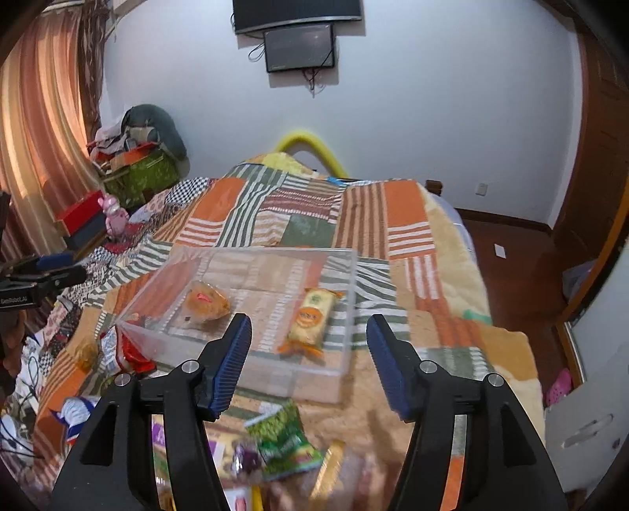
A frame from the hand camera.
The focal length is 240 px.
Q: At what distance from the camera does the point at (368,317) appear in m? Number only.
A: 0.275
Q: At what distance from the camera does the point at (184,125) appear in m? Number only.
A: 1.380
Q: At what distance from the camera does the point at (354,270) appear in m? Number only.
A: 0.249
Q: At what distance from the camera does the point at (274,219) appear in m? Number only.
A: 0.559
